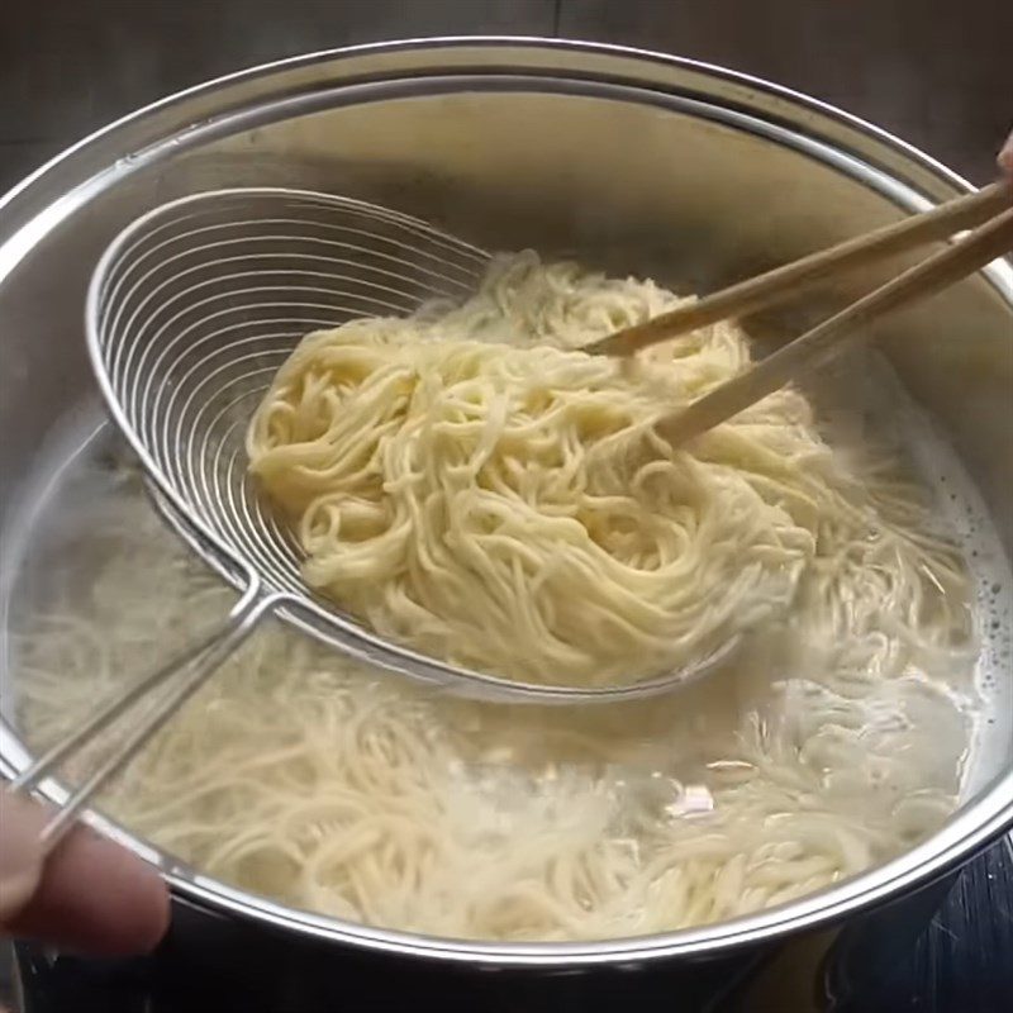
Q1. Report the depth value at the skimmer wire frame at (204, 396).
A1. The distance from the camera to the skimmer wire frame at (204, 396) is 476 mm.

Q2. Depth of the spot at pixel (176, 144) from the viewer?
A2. Along the camera's viewing axis, the spot at pixel (176, 144) is 472 mm out.

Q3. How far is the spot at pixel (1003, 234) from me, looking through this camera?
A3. The spot at pixel (1003, 234) appears at a camera distance of 394 mm.

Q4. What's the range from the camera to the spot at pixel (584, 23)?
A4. From the lens, the spot at pixel (584, 23) is about 603 mm away.

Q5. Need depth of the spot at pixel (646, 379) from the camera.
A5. From the lens, the spot at pixel (646, 379) is about 462 mm away.

